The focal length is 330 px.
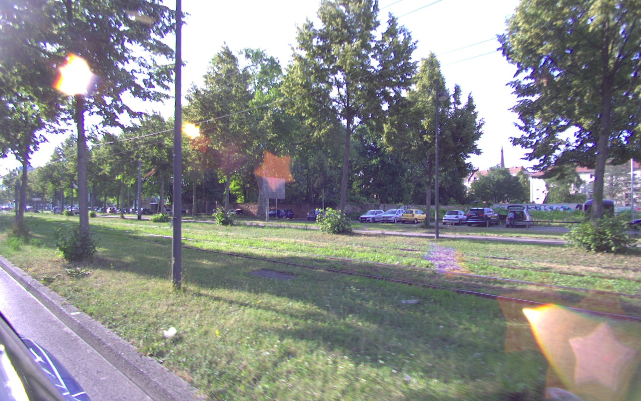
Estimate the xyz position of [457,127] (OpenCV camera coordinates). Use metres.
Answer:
(9.75, -4.78, 22.86)

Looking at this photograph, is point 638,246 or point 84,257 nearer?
point 84,257

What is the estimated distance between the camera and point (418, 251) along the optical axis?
1074cm

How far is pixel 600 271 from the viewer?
291 inches

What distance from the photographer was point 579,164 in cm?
1963

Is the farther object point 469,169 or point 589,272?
point 469,169

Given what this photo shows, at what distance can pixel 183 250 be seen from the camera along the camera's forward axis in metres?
10.8

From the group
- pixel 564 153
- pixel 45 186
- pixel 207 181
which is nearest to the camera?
pixel 564 153

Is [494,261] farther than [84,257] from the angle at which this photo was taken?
Yes

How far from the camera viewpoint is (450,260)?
887cm

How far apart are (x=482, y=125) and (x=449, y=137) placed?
8.96 feet

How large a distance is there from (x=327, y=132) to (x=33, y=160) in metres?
14.9

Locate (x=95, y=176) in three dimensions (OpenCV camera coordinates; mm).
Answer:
(-27135, -2702, 41047)

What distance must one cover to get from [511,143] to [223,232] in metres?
18.8

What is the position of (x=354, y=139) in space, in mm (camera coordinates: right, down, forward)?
(2247, -3344, 19060)

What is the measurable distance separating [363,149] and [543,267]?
220ft

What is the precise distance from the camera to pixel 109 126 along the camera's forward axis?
10.8 m

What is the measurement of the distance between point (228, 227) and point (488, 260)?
17.5m

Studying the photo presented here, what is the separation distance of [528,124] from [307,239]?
16.2m

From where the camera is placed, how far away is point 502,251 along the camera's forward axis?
10647 millimetres

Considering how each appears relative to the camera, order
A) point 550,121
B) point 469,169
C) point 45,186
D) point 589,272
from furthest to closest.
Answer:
point 45,186, point 469,169, point 550,121, point 589,272

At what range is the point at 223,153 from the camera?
71.7ft

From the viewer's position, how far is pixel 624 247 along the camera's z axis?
943 centimetres
